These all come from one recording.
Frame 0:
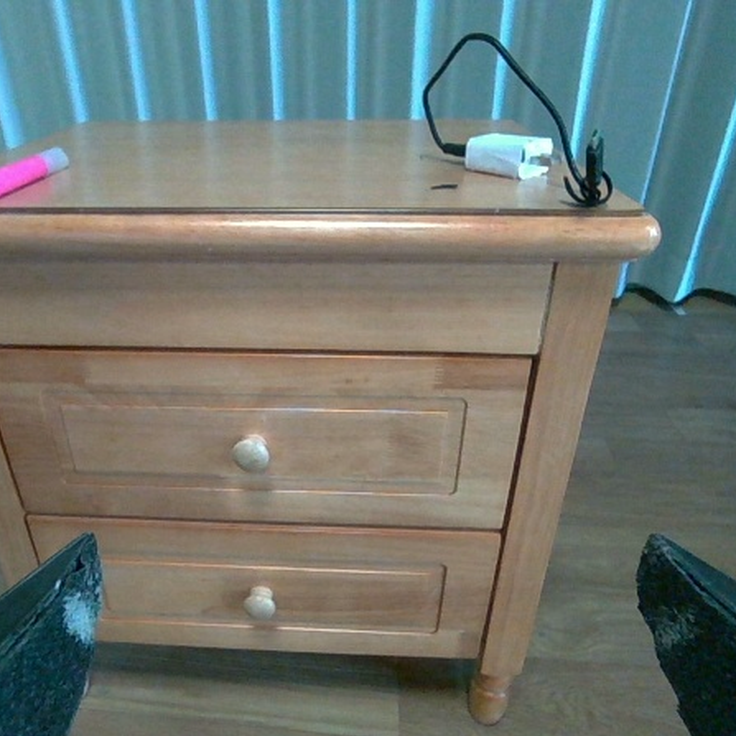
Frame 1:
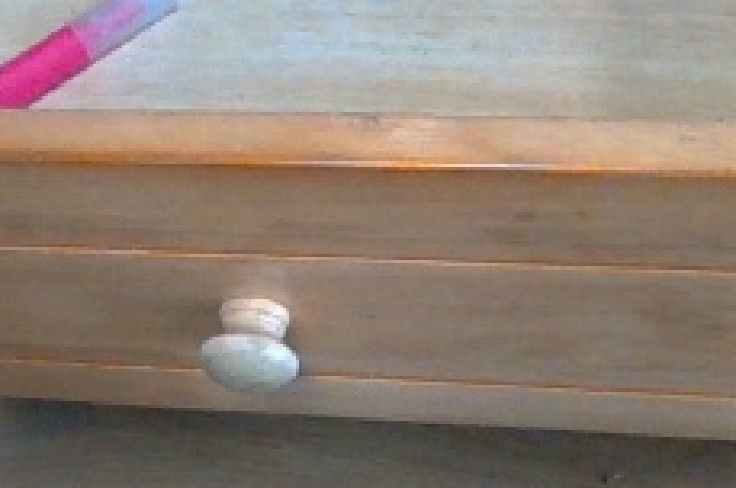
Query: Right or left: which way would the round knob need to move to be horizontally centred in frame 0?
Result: Right.
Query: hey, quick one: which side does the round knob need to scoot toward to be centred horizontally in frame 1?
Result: Right.
